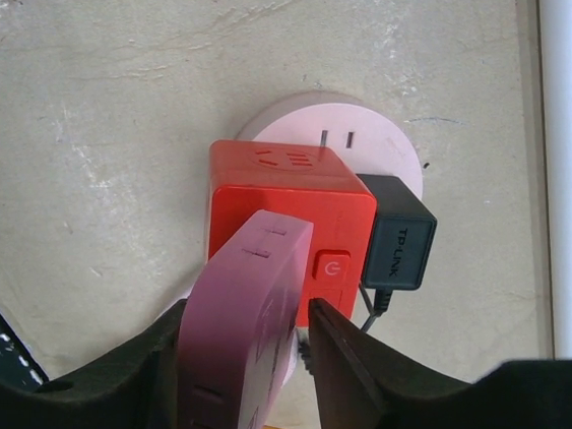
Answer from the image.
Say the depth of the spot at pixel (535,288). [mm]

Close to 309 millimeters.

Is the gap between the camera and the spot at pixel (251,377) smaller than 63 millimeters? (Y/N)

N.

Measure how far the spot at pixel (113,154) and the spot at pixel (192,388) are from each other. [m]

Roughly 0.158 meters.

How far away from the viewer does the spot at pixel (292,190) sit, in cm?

Maybe 15.1 centimeters.

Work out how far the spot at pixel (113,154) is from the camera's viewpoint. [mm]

It's 222 millimeters away.

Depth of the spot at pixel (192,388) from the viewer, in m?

It's about 0.098 meters away.

